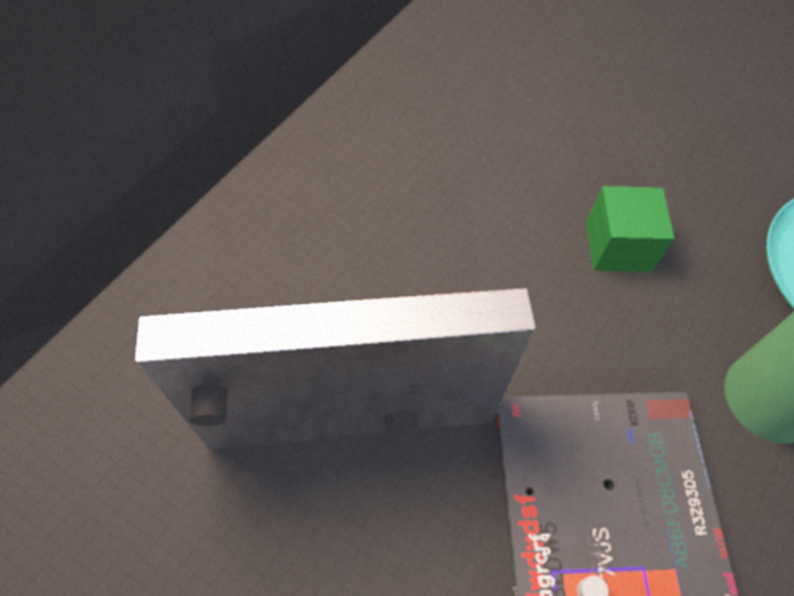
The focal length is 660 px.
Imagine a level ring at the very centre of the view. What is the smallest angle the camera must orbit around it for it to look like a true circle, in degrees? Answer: 29°
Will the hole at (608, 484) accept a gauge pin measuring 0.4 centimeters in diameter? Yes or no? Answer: Yes
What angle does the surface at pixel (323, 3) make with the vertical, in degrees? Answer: 0°
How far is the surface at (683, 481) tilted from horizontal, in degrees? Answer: 0°
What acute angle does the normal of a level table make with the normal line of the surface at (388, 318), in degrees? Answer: 0°
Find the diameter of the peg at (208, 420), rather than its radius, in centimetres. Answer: 1.9 centimeters
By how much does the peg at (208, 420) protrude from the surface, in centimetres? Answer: 1.7 centimeters
